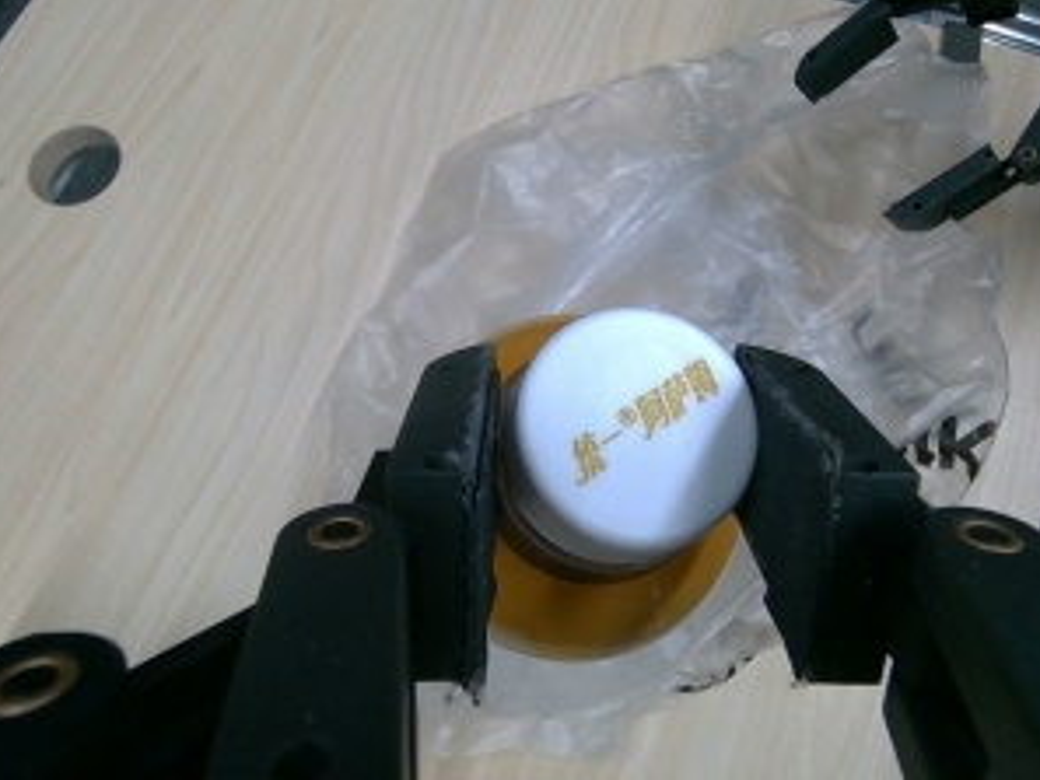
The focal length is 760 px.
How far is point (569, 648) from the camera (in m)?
0.114
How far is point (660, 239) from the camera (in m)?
0.363
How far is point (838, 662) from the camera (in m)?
0.078
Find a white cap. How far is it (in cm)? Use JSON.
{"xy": [628, 438], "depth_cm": 9.0}
